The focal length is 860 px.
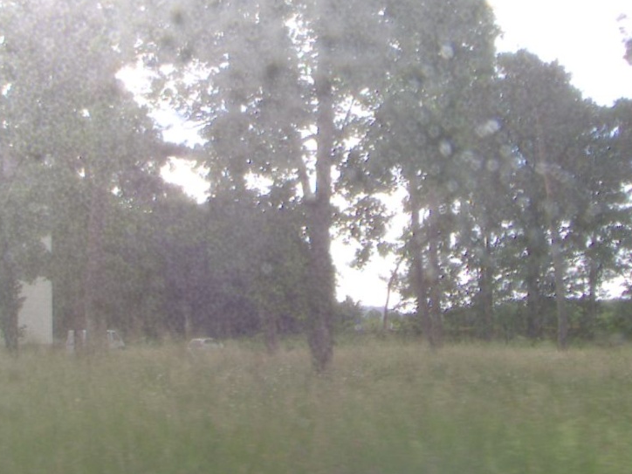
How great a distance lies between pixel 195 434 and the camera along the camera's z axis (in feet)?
14.8

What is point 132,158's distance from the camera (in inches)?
811

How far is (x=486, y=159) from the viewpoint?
164ft

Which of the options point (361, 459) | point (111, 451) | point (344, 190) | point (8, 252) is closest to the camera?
point (361, 459)

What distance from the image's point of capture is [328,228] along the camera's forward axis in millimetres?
20687

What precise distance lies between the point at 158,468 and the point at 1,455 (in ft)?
3.10

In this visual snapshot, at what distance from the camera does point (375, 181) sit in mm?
20149

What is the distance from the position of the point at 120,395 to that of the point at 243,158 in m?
15.6

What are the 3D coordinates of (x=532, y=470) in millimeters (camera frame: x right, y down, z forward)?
(1231, 1273, 4834)

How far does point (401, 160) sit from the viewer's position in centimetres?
1959

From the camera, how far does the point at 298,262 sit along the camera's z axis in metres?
23.0

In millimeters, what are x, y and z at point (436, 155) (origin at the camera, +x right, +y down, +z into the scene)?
(2987, -1928, 21998)

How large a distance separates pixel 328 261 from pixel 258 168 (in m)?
2.67

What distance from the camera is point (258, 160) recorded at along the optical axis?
2015cm

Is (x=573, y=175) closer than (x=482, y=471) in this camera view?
No

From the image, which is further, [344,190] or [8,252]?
[8,252]

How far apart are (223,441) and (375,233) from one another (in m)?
17.1

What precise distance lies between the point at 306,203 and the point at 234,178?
2.66 meters

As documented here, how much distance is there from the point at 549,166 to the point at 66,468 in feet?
147

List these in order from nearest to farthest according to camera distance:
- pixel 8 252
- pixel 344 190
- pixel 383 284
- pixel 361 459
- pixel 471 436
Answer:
1. pixel 471 436
2. pixel 361 459
3. pixel 344 190
4. pixel 8 252
5. pixel 383 284

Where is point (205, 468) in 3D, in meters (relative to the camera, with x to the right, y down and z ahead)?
(-0.63, 1.27, 4.80)

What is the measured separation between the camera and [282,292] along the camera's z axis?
23606 millimetres

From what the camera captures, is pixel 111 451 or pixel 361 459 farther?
pixel 111 451
